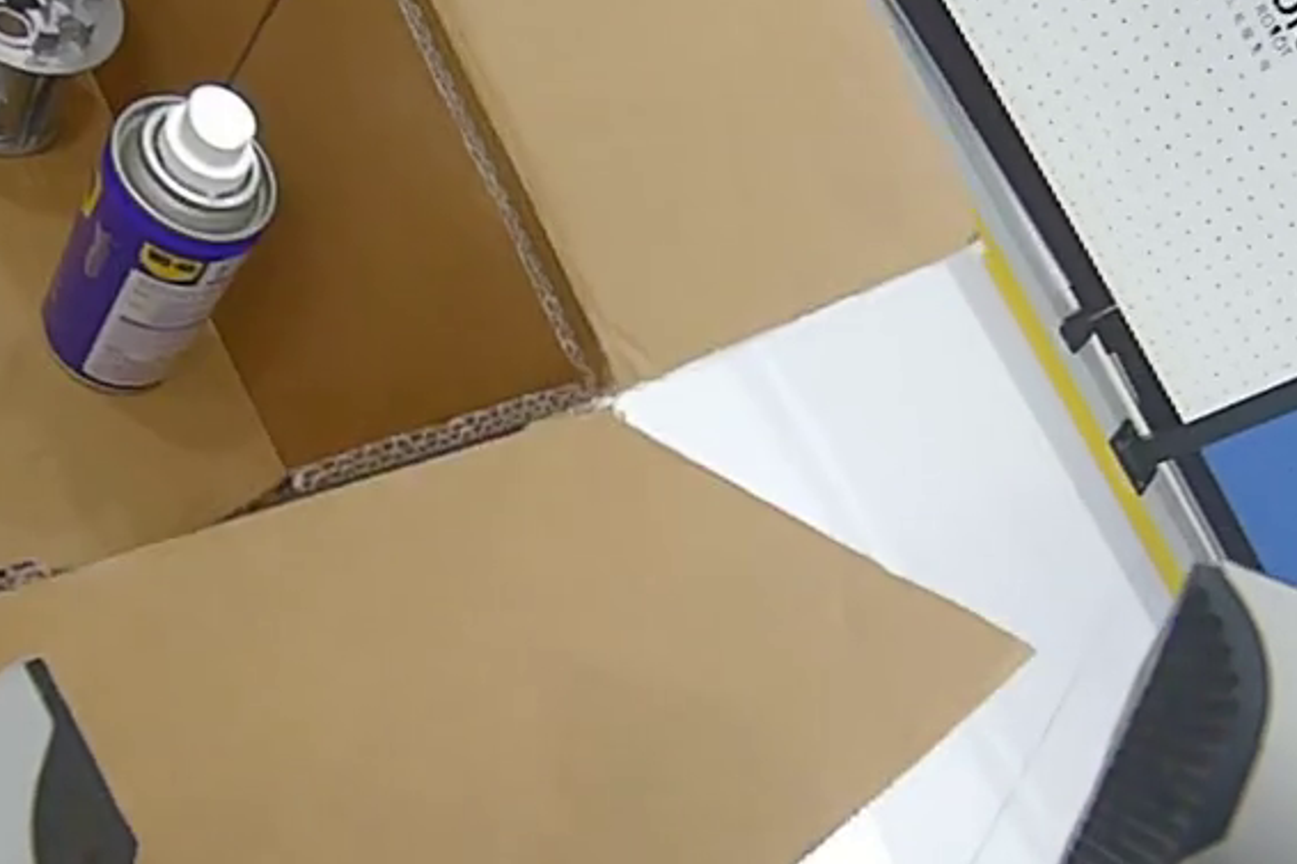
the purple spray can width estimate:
1.7 inches
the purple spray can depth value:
11.4 inches
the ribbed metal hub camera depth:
12.5 inches
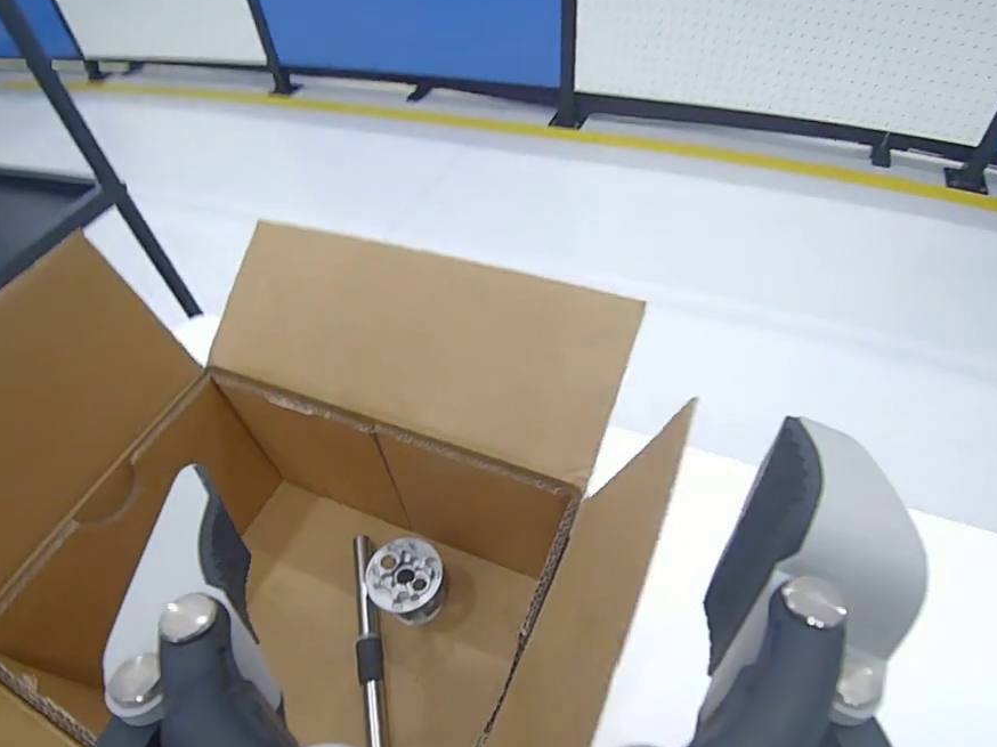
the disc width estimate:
2.5 inches
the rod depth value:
16.4 inches
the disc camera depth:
17.2 inches
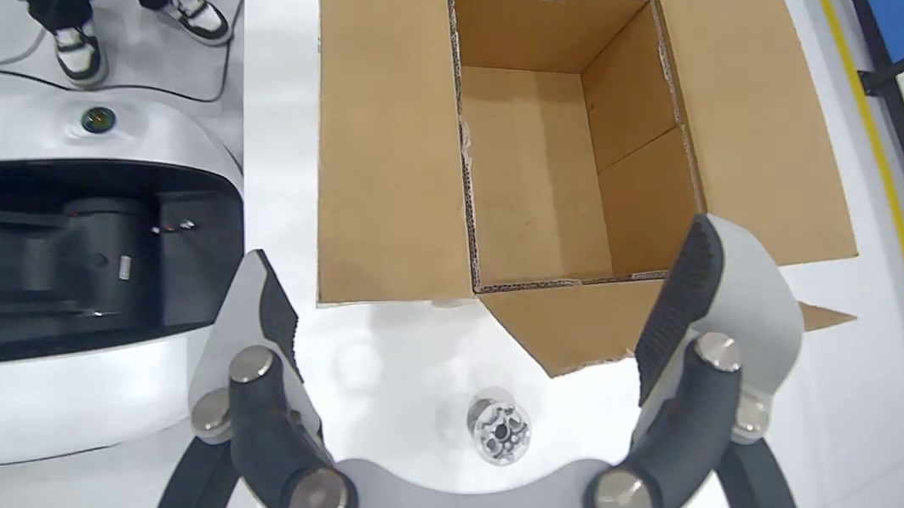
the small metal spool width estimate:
2.4 inches
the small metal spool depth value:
15.4 inches
